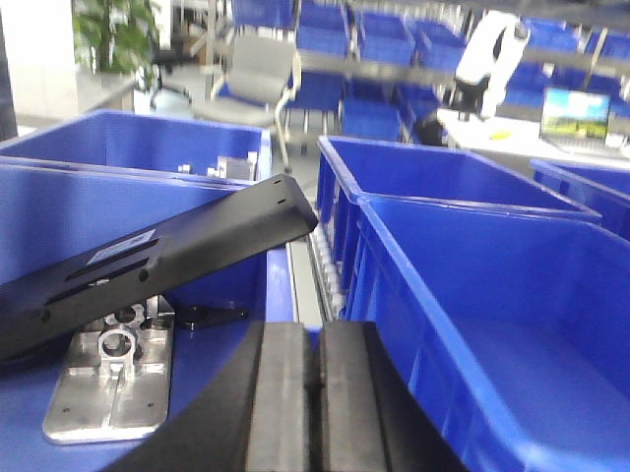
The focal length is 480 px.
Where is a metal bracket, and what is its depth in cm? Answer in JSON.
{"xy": [108, 383], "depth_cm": 44.5}
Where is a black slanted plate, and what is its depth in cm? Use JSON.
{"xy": [166, 251], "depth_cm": 42.5}
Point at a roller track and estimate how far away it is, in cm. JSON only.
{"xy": [331, 270], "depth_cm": 78.9}
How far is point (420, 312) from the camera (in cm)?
37.6
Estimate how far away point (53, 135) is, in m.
0.724
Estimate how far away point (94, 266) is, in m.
0.487
